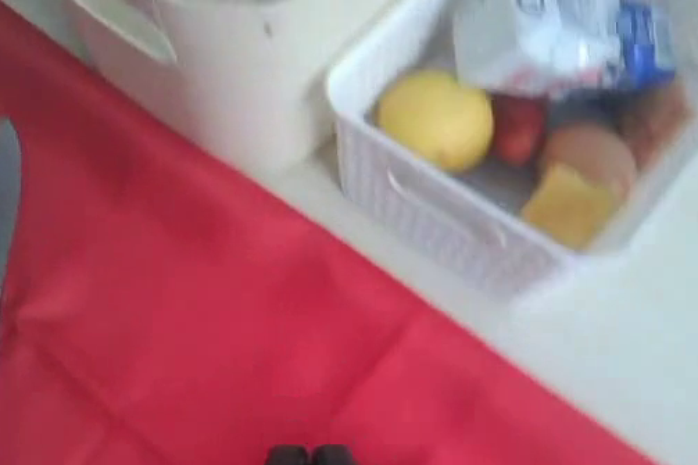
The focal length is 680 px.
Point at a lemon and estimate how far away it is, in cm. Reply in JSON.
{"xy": [439, 117], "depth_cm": 32.9}
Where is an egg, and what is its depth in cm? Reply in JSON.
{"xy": [590, 149], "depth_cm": 33.7}
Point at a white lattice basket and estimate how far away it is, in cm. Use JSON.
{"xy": [464, 222], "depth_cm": 29.9}
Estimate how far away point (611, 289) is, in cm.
35.0
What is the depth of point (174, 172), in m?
0.365
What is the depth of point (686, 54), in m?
0.392
